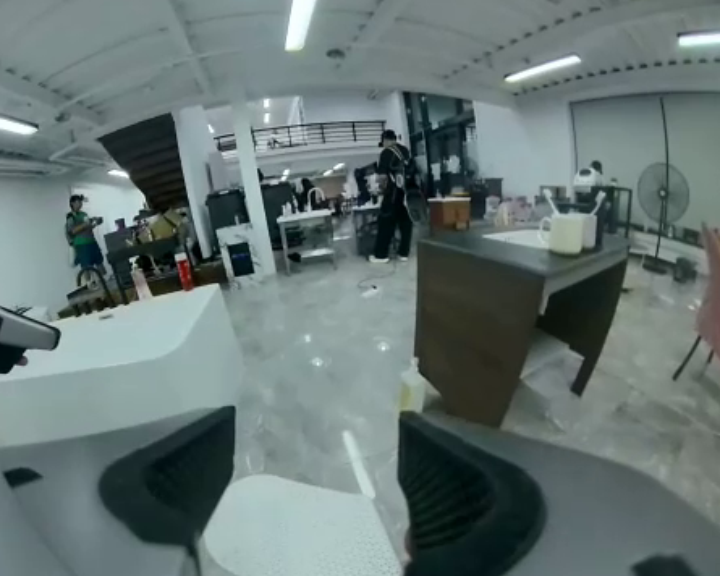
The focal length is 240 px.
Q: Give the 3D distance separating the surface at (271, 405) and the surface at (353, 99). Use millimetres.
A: Roughly 6850 millimetres.
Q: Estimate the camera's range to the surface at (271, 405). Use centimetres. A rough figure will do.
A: I'd estimate 110 centimetres.
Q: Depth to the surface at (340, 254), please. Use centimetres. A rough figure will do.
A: Approximately 403 centimetres.
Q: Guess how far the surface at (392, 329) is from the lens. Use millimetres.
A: It's 1747 millimetres away.
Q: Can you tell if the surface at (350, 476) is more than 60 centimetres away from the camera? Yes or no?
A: yes
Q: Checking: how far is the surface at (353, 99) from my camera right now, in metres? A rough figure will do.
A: I'd say 5.31 metres.
